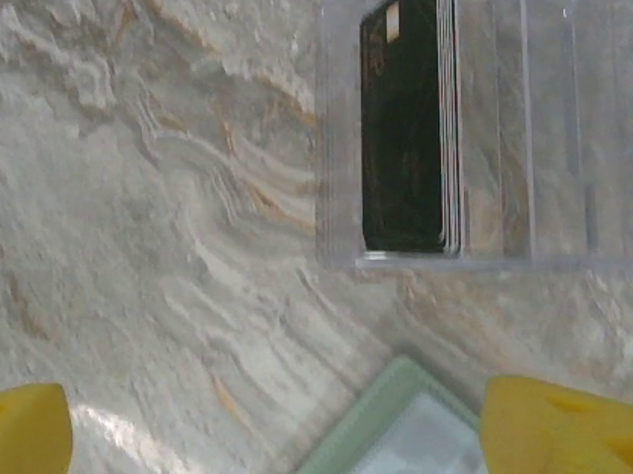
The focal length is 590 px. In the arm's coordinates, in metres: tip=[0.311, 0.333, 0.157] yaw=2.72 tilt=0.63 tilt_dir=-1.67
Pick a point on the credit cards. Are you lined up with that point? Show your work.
Credit cards: pixel (404, 124)
Where the gripper would land if it went straight down: (355, 330)
Gap right in the image ≈ 0.022 m
Gap up in the image ≈ 0.070 m
Image right, in the arm's axes = (cos(yaw), sin(yaw)) = (cos(2.72), sin(2.72)) = (-0.912, 0.409)
Image up, in the arm's axes = (-sin(yaw), cos(yaw)) = (-0.409, -0.912)
Move = gap right × image right + gap up × image up = 0.022 × (-0.912, 0.409) + 0.070 × (-0.409, -0.912) = (-0.049, -0.055) m
Goal = tip + move = (0.311, 0.333) + (-0.049, -0.055) = (0.262, 0.278) m
Length of the move = √((-0.049)² + (-0.055)²) = 0.074 m
Lined up (within 0.02 m)? 0.074 ≥ 0.02, so no
